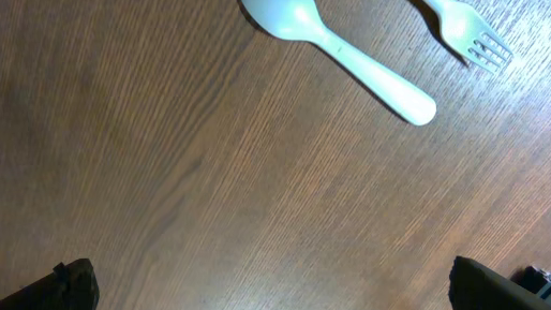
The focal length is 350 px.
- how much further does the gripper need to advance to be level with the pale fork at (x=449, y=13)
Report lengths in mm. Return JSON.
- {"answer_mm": 163}
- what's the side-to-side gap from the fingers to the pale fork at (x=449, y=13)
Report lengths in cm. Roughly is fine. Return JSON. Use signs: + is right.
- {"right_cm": 12}
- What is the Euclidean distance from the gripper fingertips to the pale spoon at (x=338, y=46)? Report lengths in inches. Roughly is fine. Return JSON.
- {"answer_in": 7}
